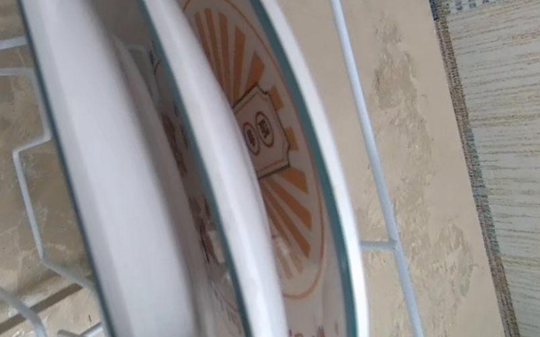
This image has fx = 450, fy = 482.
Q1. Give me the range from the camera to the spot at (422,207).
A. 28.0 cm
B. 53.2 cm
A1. B. 53.2 cm

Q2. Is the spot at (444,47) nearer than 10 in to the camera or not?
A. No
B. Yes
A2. A. No

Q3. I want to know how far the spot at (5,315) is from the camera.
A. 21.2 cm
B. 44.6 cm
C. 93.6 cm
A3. A. 21.2 cm

